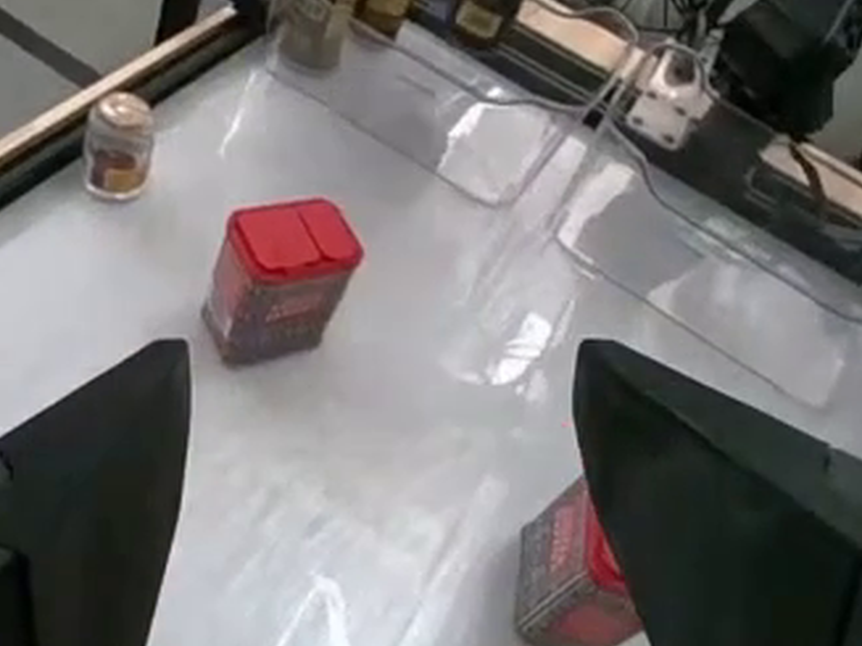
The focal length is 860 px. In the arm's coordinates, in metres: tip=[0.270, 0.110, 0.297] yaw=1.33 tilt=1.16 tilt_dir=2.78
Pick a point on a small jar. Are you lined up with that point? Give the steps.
Small jar: at (117, 122)
Going straight down, the gripper lands: below the image
Error right in the image ~ -0.067 m
Error up in the image ~ 0.338 m
Image right, in the arm's axes = (cos(yaw), sin(yaw)) = (cos(1.33), sin(1.33)) = (0.238, 0.971)
Image up, in the arm's axes = (-sin(yaw), cos(yaw)) = (-0.971, 0.238)
Move = error right * image right + error up * image up = -0.067 * (0.238, 0.971) + 0.338 * (-0.971, 0.238) = (-0.344, 0.015) m
Goal = tip + move = (0.270, 0.110) + (-0.344, 0.015) = (-0.074, 0.125) m
Distance to move = sqrt((-0.344)**2 + 0.015**2) = 0.344 m
Lined up (within 0.02 m)? 0.344 >= 0.02, so no
